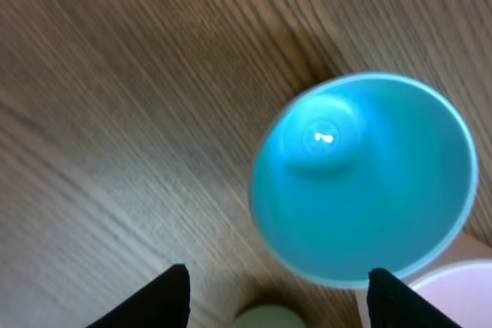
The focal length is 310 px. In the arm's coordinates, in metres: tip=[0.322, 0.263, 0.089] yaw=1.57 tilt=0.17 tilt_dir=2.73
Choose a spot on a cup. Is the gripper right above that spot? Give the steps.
Cup: pixel (482, 288)
Spot straight below the gripper: (276, 257)
Offset right in the image ≈ 0.078 m
Offset up in the image ≈ -0.016 m
Image right, in the arm's axes = (cos(yaw), sin(yaw)) = (cos(1.57), sin(1.57)) = (0.001, 1.000)
Image up, in the arm's axes = (-sin(yaw), cos(yaw)) = (-1.000, 0.001)
Move = offset right × image right + offset up × image up = 0.078 × (0.001, 1.000) + (-0.016) × (-1.000, 0.001) = (0.016, 0.078) m
Goal = tip + move = (0.322, 0.263) + (0.016, 0.078) = (0.338, 0.341) m
Length of the move = √(0.016² + 0.078²) = 0.080 m
Lined up (within 0.02 m)? 0.080 ≥ 0.02, so no
